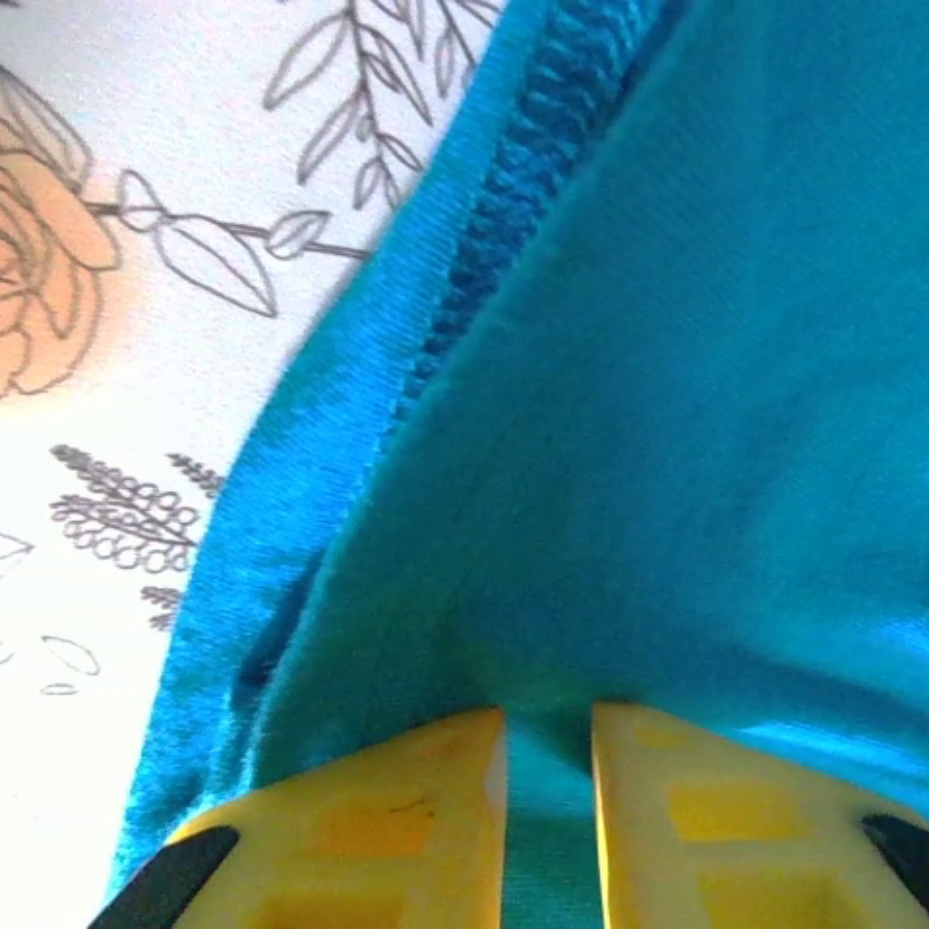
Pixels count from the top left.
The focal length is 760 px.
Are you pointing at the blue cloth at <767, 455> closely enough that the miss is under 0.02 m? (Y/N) N
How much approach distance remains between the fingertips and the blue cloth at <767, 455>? 0.006 m
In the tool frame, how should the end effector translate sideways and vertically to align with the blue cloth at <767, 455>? right: 0.024 m, up: 0.036 m
